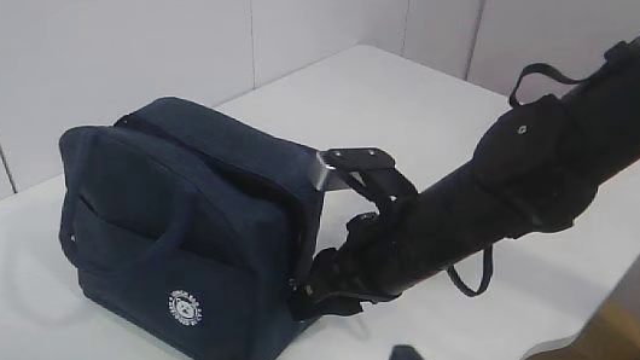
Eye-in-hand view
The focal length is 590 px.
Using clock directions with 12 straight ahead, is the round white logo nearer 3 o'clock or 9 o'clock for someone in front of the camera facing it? 3 o'clock
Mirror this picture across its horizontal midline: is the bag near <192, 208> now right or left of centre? Left
